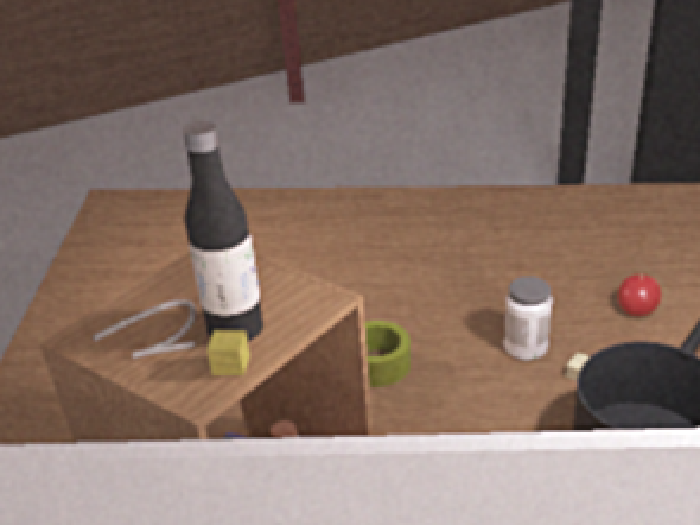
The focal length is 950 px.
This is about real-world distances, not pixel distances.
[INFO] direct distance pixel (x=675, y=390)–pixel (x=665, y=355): 0.06 metres
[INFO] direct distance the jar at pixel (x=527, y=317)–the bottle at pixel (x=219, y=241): 0.60 metres
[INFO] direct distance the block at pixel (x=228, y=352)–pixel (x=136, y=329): 0.14 metres
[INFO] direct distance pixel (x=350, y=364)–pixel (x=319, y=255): 0.61 metres
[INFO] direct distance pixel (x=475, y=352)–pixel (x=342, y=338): 0.40 metres
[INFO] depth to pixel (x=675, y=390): 1.31 metres
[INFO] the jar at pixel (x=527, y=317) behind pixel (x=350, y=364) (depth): 0.25 metres
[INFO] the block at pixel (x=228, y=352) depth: 0.97 metres
